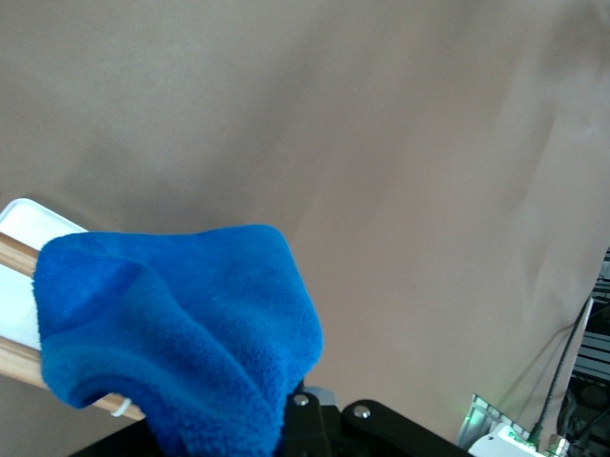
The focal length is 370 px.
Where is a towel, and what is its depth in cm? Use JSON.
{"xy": [181, 324], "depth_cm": 13.9}
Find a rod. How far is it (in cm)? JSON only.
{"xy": [19, 357], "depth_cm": 18.4}
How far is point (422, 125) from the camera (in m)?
0.51
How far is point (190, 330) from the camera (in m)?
0.14
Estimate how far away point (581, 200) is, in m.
0.74
